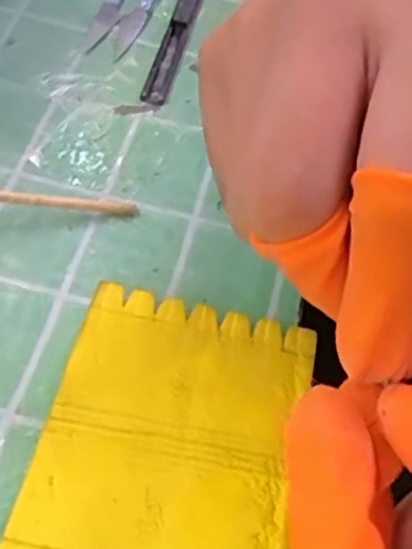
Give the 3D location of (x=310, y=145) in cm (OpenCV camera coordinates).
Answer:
(2.1, -2.6, 13.9)

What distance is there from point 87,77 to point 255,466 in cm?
19.2

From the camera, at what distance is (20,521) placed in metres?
0.214

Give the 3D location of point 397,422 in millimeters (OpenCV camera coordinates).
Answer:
(42, 32, 158)

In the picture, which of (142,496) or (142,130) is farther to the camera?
(142,130)

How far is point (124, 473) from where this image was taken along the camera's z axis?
22.3cm

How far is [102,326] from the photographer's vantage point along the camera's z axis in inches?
9.71

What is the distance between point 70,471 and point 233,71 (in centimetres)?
13.0

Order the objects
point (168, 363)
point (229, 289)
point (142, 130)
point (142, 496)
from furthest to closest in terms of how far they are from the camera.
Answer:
1. point (142, 130)
2. point (229, 289)
3. point (168, 363)
4. point (142, 496)

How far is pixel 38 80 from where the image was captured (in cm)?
32.0

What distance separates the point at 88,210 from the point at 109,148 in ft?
0.116

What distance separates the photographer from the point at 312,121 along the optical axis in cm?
13.9

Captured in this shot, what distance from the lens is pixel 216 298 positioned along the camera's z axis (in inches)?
10.54

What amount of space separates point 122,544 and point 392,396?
3.82 inches

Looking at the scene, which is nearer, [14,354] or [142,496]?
[142,496]

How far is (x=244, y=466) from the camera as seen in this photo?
226 mm

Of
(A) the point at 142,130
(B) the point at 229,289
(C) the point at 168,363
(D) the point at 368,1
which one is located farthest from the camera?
(A) the point at 142,130

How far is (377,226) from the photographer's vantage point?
13.2cm

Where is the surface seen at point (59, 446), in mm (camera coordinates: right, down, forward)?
(-45, 52, 225)

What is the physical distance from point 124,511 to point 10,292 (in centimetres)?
9.2

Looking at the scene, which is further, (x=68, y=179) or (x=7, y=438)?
(x=68, y=179)

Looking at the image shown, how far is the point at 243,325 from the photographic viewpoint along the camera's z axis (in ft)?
0.829
